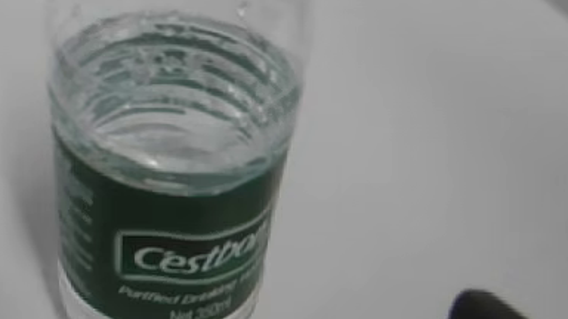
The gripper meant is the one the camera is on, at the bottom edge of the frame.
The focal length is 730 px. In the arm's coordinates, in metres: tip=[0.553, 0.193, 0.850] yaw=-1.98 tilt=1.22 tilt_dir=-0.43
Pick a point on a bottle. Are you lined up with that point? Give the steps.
Bottle: at (178, 123)
Going straight down, the gripper lands: below the image
Offset right in the image ≈ -0.007 m
Offset up in the image ≈ 0.046 m
Image right, in the arm's axes = (cos(yaw), sin(yaw)) = (cos(-1.98), sin(-1.98)) = (-0.398, -0.917)
Image up, in the arm's axes = (-sin(yaw), cos(yaw)) = (0.917, -0.398)
Move = offset right × image right + offset up × image up = -0.007 × (-0.398, -0.917) + 0.046 × (0.917, -0.398) = (0.045, -0.012) m
New position = tip + move = (0.553, 0.193) + (0.045, -0.012) = (0.598, 0.181) m
Length of the move = √(0.045² + (-0.012)²) = 0.047 m
Lined up (within 0.02 m)? 0.047 ≥ 0.02, so no
